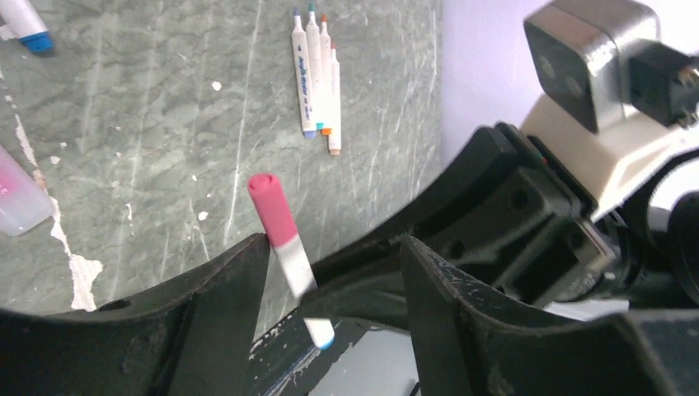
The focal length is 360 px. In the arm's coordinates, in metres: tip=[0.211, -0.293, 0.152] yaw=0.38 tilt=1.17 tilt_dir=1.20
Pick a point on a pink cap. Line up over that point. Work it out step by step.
Pink cap: pixel (270, 207)
Where the gripper would land: (147, 207)
Offset right in the picture ≈ -0.022 m (measured parallel to the ground, though from here the point appears right of the landing spot)
Offset up in the picture ≈ 0.016 m
Picture right, in the arm's axes = (cos(yaw), sin(yaw)) = (cos(0.38), sin(0.38)) = (0.929, 0.371)
Picture up, in the arm's axes = (-sin(yaw), cos(yaw)) = (-0.371, 0.929)
Move = offset right × picture right + offset up × picture up = -0.022 × (0.929, 0.371) + 0.016 × (-0.371, 0.929) = (-0.026, 0.007) m
Goal = tip + move = (0.211, -0.293) + (-0.026, 0.007) = (0.185, -0.286) m
Length of the move = √((-0.026)² + 0.007²) = 0.027 m
Already lined up (within 0.02 m)? 0.027 ≥ 0.02, so no
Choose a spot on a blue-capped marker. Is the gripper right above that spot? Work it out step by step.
Blue-capped marker: pixel (29, 29)
Where the gripper would land: (147, 207)
Offset right in the picture ≈ -0.054 m
Offset up in the picture ≈ 0.092 m
Picture right, in the arm's axes = (cos(yaw), sin(yaw)) = (cos(0.38), sin(0.38)) = (0.929, 0.371)
Picture up, in the arm's axes = (-sin(yaw), cos(yaw)) = (-0.371, 0.929)
Move = offset right × picture right + offset up × picture up = -0.054 × (0.929, 0.371) + 0.092 × (-0.371, 0.929) = (-0.084, 0.065) m
Goal = tip + move = (0.211, -0.293) + (-0.084, 0.065) = (0.127, -0.228) m
Length of the move = √((-0.084)² + 0.065²) = 0.106 m
Lined up (within 0.02 m)? 0.106 ≥ 0.02, so no
